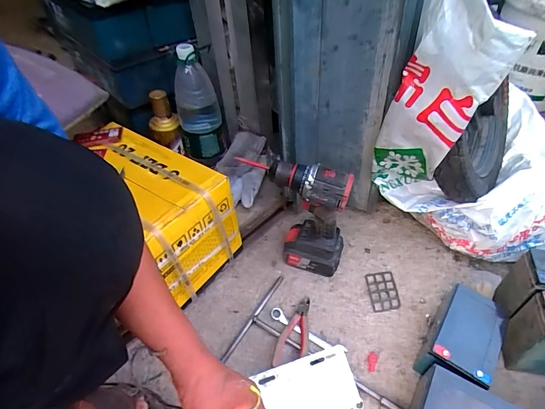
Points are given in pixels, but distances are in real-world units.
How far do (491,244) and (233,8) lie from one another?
685mm

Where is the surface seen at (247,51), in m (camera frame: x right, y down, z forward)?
(-0.051, -0.316, 0.757)

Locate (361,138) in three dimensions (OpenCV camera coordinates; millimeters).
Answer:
(178, -131, 709)

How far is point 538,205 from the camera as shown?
67.7 centimetres

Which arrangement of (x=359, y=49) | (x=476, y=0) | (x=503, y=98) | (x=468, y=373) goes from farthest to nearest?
(x=503, y=98), (x=359, y=49), (x=468, y=373), (x=476, y=0)

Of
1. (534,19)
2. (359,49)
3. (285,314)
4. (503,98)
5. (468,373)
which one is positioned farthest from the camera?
(534,19)

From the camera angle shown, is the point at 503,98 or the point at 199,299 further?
the point at 503,98

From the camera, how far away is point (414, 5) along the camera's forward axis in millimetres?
546

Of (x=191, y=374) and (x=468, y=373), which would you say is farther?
(x=468, y=373)

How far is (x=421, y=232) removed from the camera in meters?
0.834

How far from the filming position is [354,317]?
2.247 ft

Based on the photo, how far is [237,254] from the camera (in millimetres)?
748

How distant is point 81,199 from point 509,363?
70.9 cm

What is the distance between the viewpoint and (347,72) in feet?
2.017

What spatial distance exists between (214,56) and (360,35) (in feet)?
1.181

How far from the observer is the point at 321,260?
69.9 cm

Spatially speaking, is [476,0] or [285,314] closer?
[476,0]

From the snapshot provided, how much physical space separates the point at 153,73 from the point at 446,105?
0.587m

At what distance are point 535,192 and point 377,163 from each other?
31.7cm

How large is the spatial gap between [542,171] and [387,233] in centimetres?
34.1

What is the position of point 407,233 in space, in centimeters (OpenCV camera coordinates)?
(31.4, 6.8, 81.7)

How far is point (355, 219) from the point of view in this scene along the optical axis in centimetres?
82.6

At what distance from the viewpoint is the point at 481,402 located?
508mm
